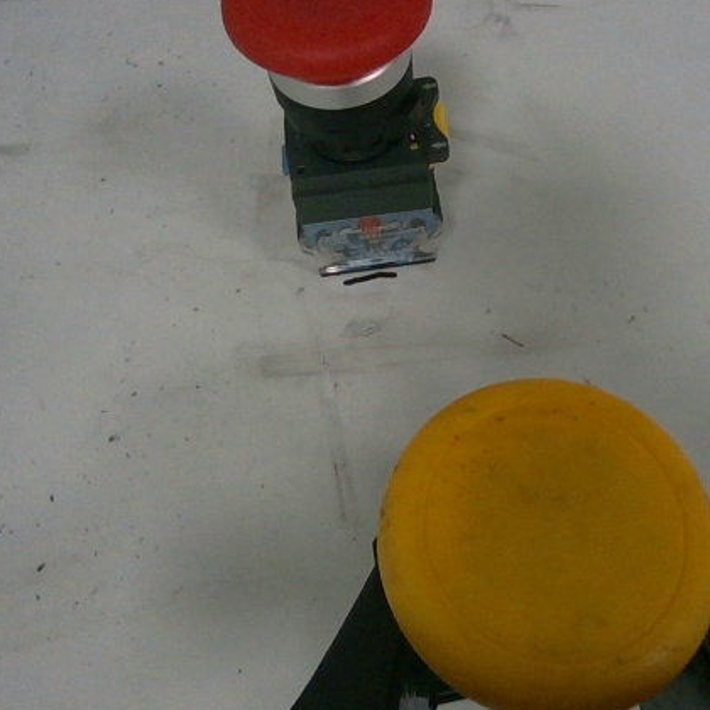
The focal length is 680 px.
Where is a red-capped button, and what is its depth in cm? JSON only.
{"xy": [313, 21], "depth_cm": 12.1}
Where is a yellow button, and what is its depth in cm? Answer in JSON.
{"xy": [546, 548], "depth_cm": 6.7}
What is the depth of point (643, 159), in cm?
19.9
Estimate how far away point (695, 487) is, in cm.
7.2
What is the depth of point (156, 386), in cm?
17.5
